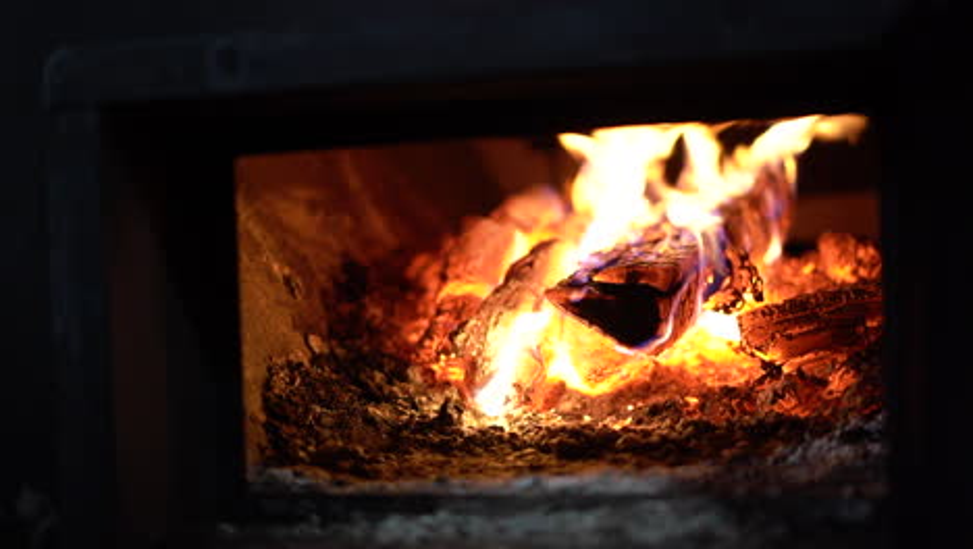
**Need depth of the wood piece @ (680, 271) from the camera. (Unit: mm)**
917 mm

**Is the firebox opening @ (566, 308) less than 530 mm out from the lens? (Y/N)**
N

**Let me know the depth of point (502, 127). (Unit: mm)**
794 mm

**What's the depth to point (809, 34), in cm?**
71.2 cm

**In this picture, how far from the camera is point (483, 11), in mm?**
737 mm

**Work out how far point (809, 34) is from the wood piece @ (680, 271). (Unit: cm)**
23.8 cm

